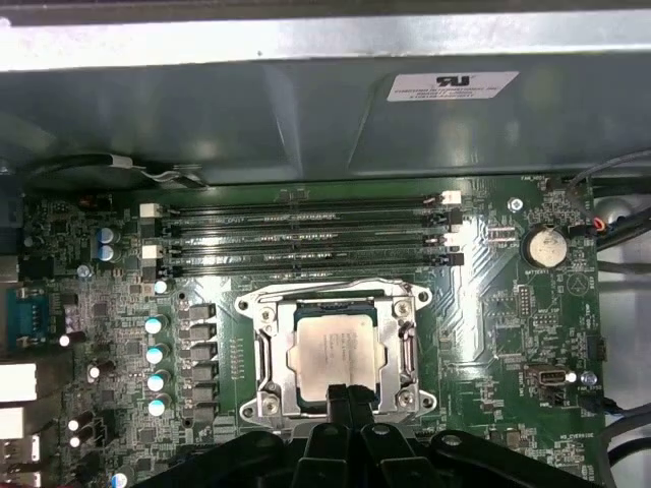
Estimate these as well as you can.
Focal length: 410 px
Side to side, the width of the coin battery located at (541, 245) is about 23 millimetres.
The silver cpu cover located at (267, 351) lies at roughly 206 millimetres from the camera.
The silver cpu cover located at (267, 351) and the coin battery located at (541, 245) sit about 152 millimetres from each other.
